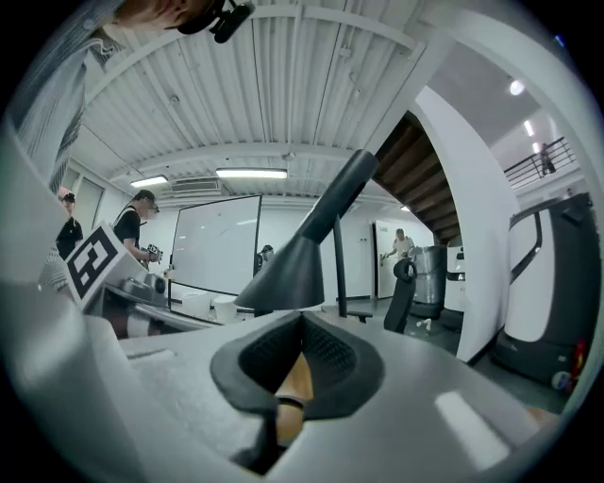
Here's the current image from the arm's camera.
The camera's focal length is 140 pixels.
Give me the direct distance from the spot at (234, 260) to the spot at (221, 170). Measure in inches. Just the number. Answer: 68.9
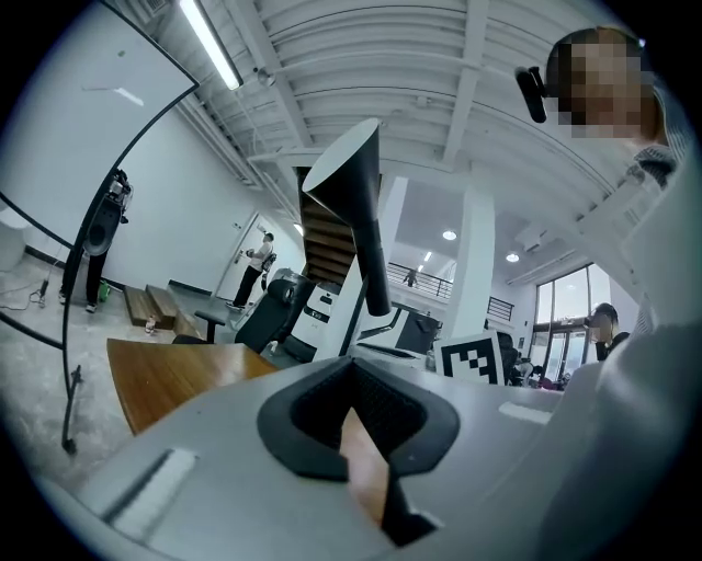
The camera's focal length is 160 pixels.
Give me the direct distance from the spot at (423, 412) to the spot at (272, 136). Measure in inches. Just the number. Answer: 122.2
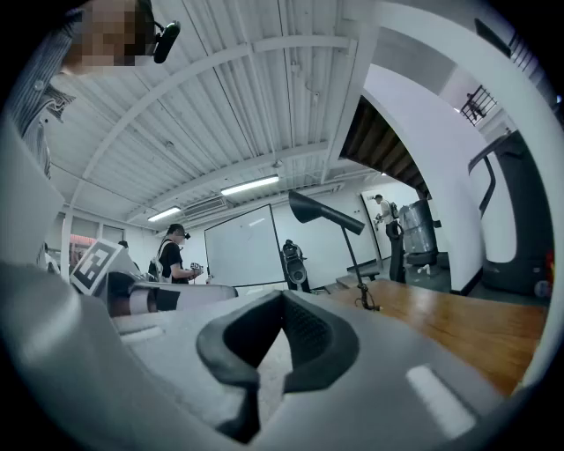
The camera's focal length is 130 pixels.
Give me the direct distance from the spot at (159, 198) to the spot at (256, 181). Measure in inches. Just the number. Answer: 95.1
